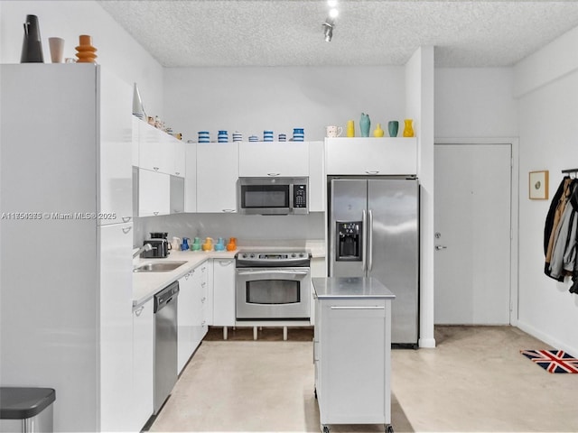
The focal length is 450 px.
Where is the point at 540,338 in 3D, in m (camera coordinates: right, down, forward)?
(2.60, 1.26, 4.68)

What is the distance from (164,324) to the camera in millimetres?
3074

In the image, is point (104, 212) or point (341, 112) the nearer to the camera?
point (104, 212)

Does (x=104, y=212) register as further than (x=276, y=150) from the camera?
No

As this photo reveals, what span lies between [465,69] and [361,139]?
1.64 m

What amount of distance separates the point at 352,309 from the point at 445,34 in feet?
9.53

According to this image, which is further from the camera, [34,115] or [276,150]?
[276,150]

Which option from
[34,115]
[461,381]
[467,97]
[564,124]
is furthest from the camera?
[467,97]

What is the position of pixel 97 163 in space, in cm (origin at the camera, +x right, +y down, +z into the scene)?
(-87, -24, 207)

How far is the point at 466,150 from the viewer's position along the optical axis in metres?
5.18

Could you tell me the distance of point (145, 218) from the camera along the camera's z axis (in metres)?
4.61

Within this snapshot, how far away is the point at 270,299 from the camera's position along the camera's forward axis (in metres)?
4.69

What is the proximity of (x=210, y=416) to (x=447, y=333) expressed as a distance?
9.66ft

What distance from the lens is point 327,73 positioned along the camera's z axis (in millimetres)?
5211

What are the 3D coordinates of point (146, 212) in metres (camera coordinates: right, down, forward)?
(-1.10, -0.03, 3.50)

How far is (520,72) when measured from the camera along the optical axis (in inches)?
196

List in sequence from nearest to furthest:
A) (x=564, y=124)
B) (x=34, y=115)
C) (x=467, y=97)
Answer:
1. (x=34, y=115)
2. (x=564, y=124)
3. (x=467, y=97)

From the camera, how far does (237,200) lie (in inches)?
194

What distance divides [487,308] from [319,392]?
3171mm

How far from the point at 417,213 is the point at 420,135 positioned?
786 mm

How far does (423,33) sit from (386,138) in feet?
3.35

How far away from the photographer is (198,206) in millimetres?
4949

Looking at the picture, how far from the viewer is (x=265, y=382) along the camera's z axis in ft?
11.8
